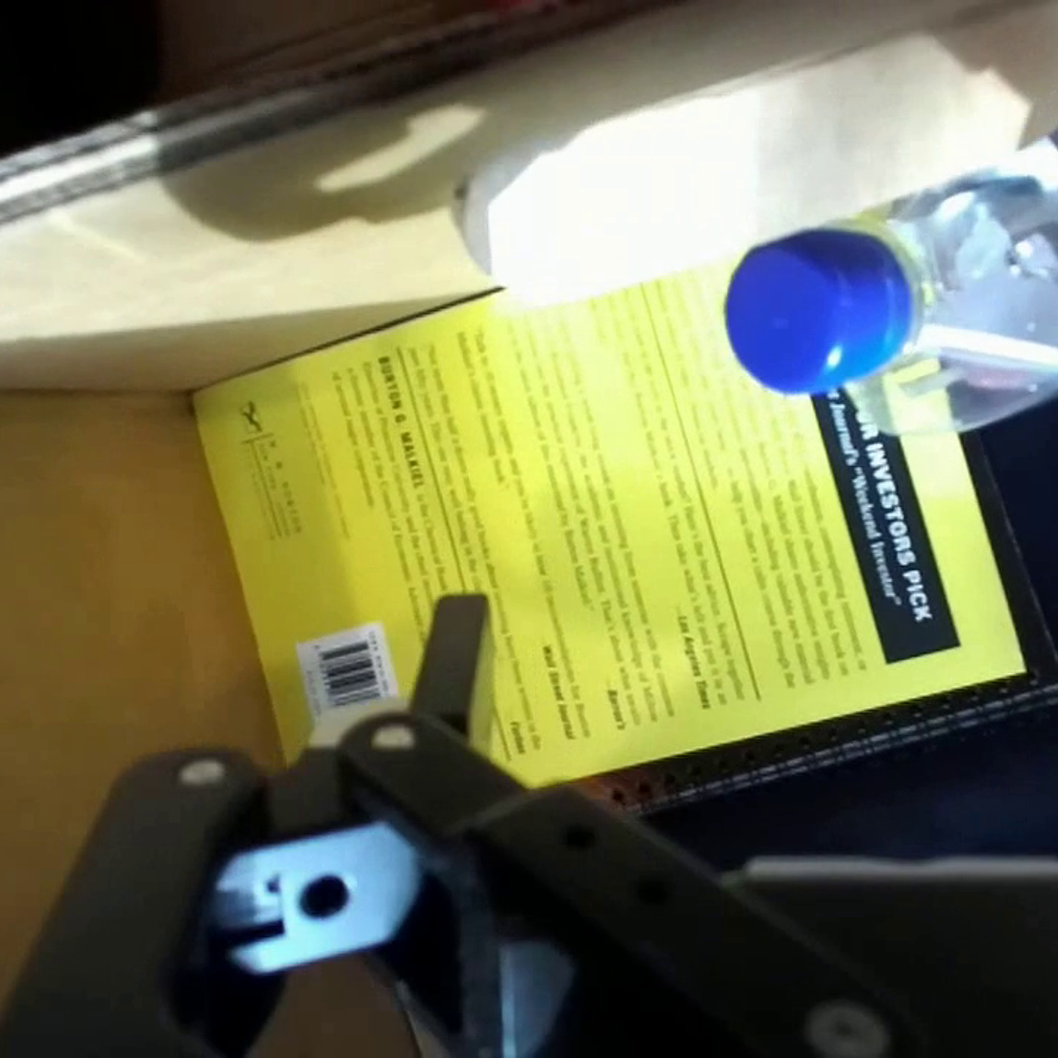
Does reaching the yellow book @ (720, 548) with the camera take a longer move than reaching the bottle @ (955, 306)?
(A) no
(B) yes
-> B
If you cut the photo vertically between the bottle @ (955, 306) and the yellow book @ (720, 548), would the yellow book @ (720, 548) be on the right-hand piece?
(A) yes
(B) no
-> B
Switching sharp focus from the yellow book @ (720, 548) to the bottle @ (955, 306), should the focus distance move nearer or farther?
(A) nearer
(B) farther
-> A
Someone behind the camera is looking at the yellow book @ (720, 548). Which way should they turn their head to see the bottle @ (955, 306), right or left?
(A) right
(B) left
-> A
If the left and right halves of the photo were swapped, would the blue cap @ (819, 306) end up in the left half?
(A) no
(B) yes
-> B
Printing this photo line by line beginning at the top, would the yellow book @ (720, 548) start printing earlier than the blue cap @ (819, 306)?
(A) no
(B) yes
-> A
